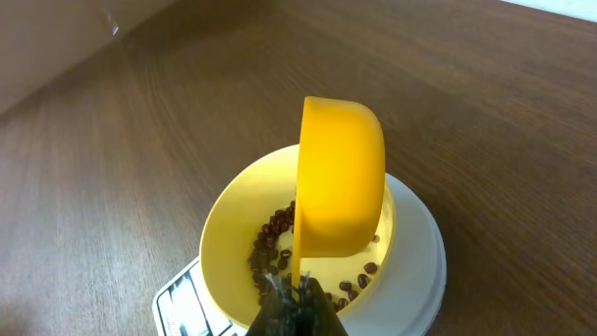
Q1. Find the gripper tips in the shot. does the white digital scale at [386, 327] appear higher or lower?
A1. In the shot, the white digital scale at [386, 327] appears lower than the gripper tips.

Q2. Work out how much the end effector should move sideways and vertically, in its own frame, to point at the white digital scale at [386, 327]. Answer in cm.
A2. The gripper should go 4.8 centimetres to the right and 8.3 centimetres down.

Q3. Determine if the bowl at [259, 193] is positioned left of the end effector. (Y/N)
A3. Y

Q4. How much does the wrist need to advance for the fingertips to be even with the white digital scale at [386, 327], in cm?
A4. 5.7 centimetres more.

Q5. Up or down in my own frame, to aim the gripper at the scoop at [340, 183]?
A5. To aim directly at the scoop at [340, 183], the end effector must shift, in its own frame, up.

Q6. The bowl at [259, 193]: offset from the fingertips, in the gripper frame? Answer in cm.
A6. The hand-frame displacement from the fingertips to the bowl at [259, 193] is 3.1 centimetres to the left, 3.5 centimetres down and 13.2 centimetres forward.

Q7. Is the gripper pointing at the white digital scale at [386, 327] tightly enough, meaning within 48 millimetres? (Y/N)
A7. N

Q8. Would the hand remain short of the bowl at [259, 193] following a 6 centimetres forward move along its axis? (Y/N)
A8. Y

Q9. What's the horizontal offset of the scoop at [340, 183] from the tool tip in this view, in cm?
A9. 1.2 centimetres to the right or so.

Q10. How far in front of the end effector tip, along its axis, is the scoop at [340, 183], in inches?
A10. Roughly 0.7 inches.

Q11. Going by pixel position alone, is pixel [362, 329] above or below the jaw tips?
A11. In the frame, pixel [362, 329] is below the jaw tips.

